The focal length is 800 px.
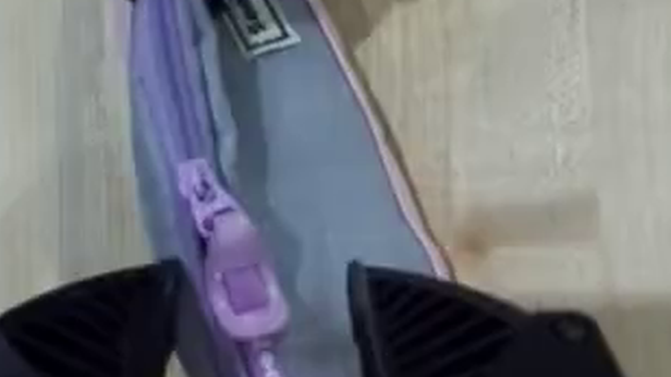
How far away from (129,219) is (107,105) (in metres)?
0.048

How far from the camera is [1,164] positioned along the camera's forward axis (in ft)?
1.084

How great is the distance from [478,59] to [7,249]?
206mm

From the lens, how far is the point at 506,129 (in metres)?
0.280

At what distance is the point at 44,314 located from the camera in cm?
15.4

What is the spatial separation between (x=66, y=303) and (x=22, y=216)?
186mm

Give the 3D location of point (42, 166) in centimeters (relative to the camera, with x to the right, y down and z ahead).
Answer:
(-12.3, -0.9, 32.5)

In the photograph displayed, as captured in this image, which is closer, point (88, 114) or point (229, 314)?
point (229, 314)

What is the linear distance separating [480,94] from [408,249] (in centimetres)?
6.9

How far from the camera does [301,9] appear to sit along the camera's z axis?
25.7 centimetres

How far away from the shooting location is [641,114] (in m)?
0.270

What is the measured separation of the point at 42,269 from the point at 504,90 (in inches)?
7.73

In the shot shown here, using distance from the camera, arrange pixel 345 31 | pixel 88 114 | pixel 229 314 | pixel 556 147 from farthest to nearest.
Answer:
pixel 88 114 > pixel 345 31 > pixel 556 147 > pixel 229 314

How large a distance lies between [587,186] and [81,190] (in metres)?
0.193

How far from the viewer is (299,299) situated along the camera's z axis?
215mm

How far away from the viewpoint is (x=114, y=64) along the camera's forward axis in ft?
1.047

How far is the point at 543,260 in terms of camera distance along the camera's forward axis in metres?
0.274

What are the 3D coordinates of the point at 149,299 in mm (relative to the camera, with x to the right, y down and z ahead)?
(-39, 23, 164)

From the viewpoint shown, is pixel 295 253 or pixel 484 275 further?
pixel 484 275

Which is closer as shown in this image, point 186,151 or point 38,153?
point 186,151

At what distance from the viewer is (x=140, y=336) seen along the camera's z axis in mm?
156

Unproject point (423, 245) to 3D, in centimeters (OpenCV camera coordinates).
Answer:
(2.7, 1.8, 25.2)

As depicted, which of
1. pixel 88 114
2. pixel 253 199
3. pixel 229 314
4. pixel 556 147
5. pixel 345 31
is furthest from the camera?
pixel 88 114
